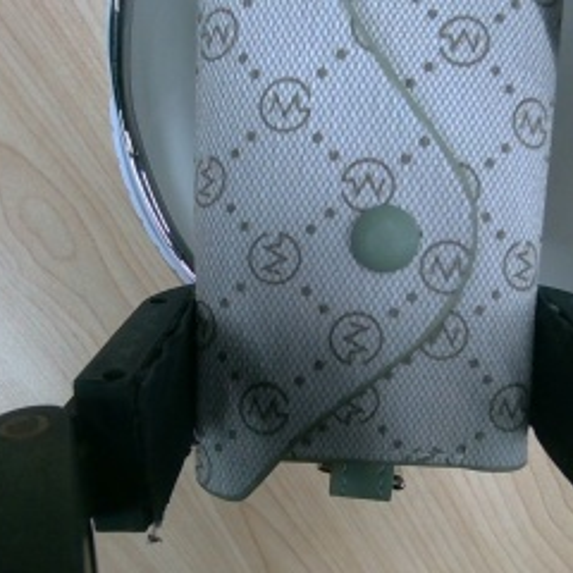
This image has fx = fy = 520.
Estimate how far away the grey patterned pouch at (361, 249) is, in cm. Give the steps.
Physical size: about 5.5 cm
Opposite edges: (199, 249), (538, 249)
Apparent size = 538 - 199 = 339 px
Depth = focal length * physical size / apparent size = 520 * 5.5 / 339 = 8.4 cm
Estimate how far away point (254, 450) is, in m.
0.087
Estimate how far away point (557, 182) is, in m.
0.137
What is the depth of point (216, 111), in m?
0.080
